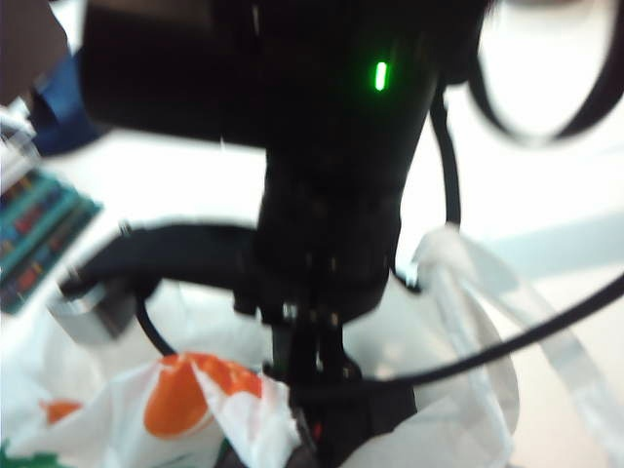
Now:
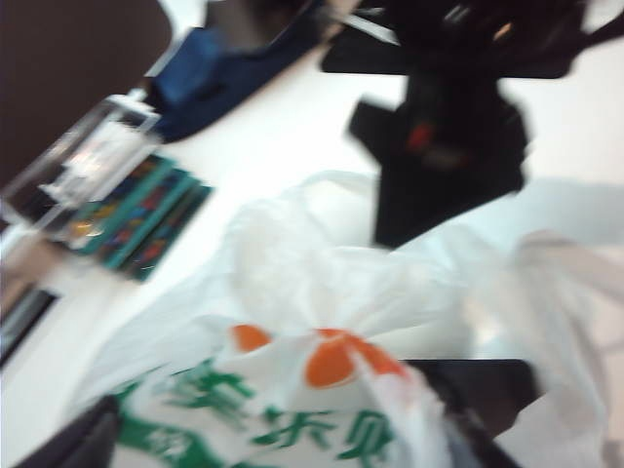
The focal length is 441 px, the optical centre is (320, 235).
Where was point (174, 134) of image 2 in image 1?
[54, 148]
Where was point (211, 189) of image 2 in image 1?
[98, 206]
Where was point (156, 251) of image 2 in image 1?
[34, 278]
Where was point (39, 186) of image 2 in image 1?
out of view
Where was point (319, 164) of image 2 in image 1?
[220, 177]
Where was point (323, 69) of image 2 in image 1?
hidden
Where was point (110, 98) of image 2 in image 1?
out of view
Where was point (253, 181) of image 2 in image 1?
[147, 197]
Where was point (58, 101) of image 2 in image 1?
out of view
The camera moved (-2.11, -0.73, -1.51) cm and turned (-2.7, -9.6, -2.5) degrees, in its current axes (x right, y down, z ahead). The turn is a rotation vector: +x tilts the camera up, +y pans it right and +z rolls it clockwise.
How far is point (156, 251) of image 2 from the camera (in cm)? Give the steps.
Same point in image 1: (34, 278)
Lens distortion: small
Without the rotation = (34, 278) rotated by (2.7, 9.6, 2.5) degrees = (129, 244)
Disparity in x = 129 - 156 = -27 px
Pixels from centre = 129 - 320 = -191 px
Depth = (focal length * move right - pixels from centre * move ahead) / disparity = (441 * (-2.11) - (-191) * (-1.51)) / (-27) = (-930.51 - 288.41) / (-27) = -1218.92 / (-27) = 45.1 cm
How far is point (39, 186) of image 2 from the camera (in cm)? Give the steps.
Same point in image 1: out of view, so can't triangulate
Depth by eye ~ 47.0 cm
